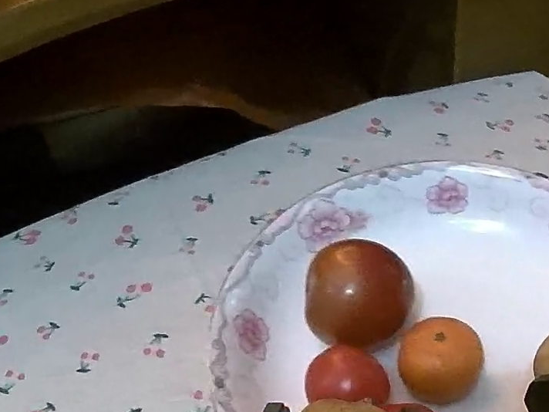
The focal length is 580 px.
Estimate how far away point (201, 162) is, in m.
0.326
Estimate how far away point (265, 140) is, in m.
0.334
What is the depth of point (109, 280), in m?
0.268
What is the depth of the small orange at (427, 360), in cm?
20.9
